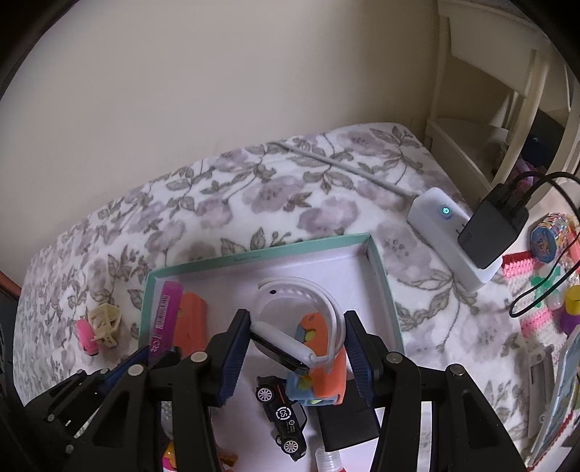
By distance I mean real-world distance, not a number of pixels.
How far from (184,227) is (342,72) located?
13.46 inches

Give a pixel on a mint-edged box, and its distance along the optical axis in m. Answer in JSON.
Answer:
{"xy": [379, 276], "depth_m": 0.181}

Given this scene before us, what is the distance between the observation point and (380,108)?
0.32 m

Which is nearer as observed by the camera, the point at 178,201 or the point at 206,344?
the point at 206,344

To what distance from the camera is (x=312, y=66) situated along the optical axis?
0.835 feet

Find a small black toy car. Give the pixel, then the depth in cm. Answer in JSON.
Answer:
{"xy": [283, 414], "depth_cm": 12.8}

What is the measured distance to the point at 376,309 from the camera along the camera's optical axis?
0.603ft

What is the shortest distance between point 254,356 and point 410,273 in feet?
0.54

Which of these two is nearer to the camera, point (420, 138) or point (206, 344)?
point (206, 344)

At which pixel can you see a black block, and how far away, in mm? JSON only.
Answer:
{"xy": [344, 425], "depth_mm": 119}

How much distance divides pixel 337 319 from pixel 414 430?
0.08 meters

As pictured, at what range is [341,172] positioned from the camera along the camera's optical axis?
0.28 meters

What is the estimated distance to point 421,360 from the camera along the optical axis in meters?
0.16

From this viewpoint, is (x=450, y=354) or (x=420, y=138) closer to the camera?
(x=450, y=354)

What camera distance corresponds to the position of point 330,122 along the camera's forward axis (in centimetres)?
34.0

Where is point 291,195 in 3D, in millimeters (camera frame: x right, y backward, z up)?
(-3, -263, 73)

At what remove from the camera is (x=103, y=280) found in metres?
0.25

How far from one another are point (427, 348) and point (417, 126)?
16.53 inches

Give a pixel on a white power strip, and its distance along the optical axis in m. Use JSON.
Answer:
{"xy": [446, 240], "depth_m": 0.181}

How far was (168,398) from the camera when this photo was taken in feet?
0.21

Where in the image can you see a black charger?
(489, 232)

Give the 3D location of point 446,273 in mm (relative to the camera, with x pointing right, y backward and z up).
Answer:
(155, -189, -18)

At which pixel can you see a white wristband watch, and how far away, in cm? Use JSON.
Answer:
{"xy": [290, 327], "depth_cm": 18.8}
